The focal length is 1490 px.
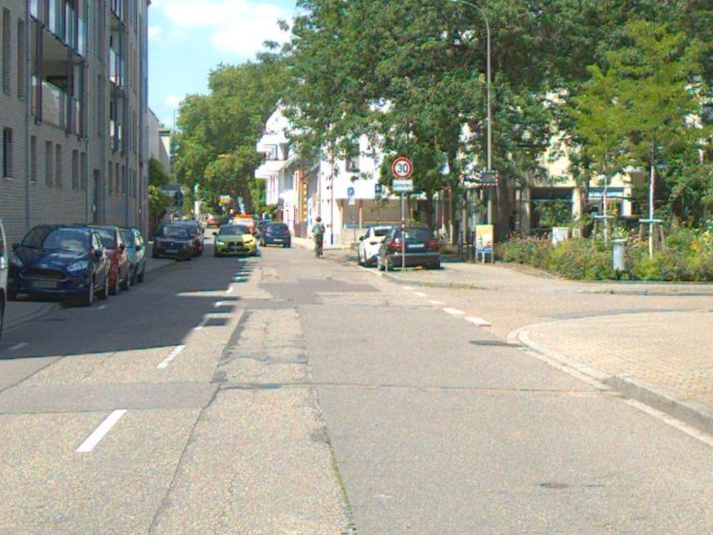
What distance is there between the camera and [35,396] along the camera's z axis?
537 inches

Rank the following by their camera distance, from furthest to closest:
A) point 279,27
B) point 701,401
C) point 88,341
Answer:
point 279,27
point 88,341
point 701,401

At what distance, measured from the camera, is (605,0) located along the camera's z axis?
5298cm

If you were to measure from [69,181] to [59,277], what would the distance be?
22.0 metres

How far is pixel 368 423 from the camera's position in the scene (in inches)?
456

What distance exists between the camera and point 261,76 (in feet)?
205

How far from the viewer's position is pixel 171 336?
21.3m

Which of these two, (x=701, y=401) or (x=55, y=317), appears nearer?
(x=701, y=401)

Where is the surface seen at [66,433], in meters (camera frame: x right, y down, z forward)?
(-2.16, 1.18, 11.16)

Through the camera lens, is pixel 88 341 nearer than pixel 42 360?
No

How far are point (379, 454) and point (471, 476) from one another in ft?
3.18

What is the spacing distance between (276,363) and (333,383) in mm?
2034

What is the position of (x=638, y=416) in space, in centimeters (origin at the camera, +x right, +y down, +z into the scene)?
(232, 117, 1231)

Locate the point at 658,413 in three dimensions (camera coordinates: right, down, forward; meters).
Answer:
(2.57, 1.18, 12.76)

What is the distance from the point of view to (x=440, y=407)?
1274cm

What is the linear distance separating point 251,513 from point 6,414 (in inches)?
205

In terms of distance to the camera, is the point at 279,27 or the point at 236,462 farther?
the point at 279,27

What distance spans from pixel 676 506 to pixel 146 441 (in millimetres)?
4058

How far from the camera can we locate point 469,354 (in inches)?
715

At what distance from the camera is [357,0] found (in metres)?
53.8

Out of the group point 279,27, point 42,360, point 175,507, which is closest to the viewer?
point 175,507

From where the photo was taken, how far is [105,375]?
50.8ft

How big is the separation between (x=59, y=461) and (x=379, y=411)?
327 cm
